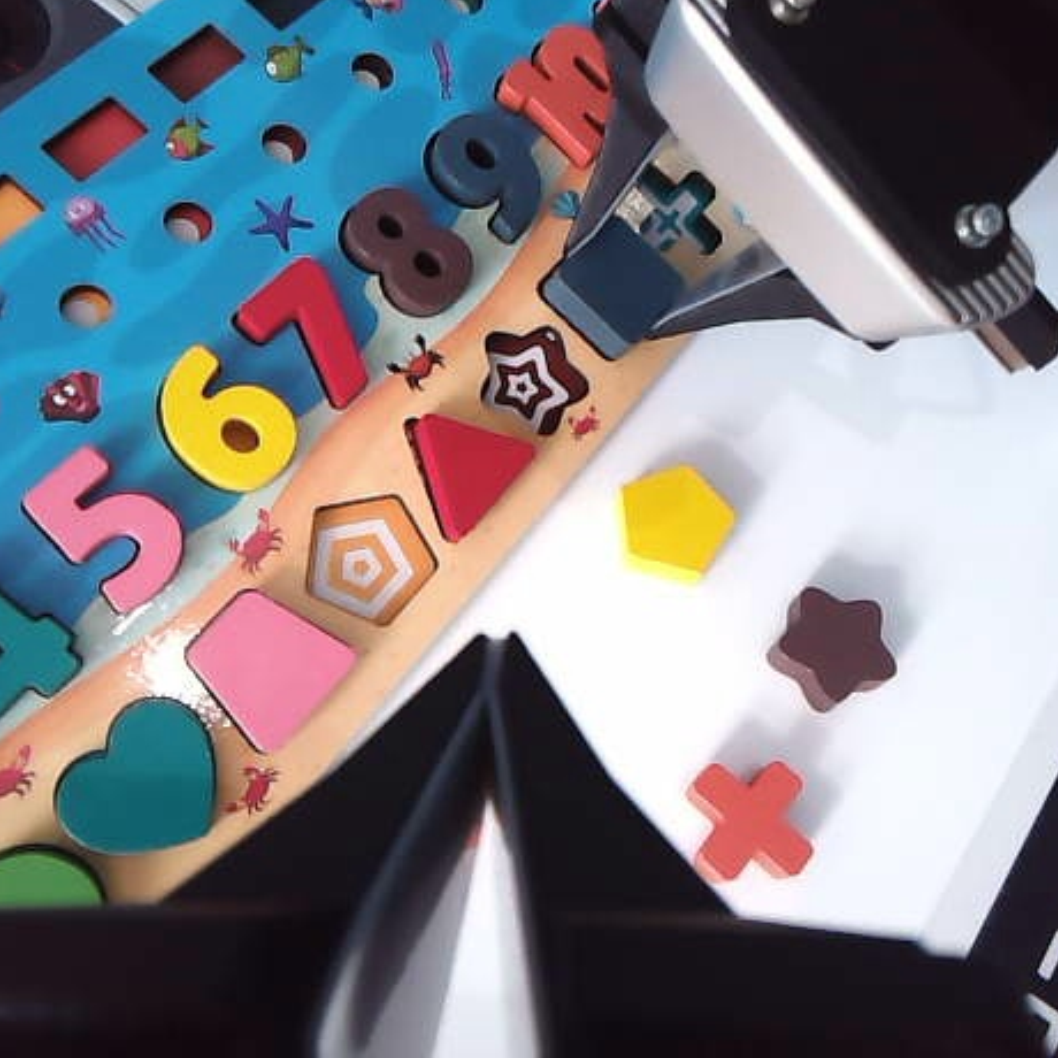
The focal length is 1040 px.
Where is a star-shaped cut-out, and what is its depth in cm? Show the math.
Position in the image: (831, 649)
Endpoints: (791, 602), (875, 687)
Size in the image = sqrt((875 - 791)^2 + (687 - 602)^2) = 120 px
Physical size: about 3.3 cm
Distance = focal length * physical size / size in the image = 1040 * 3.3 / 120 = 28.6 cm
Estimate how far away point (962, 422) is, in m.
0.352
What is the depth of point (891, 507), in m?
0.335
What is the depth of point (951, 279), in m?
0.175
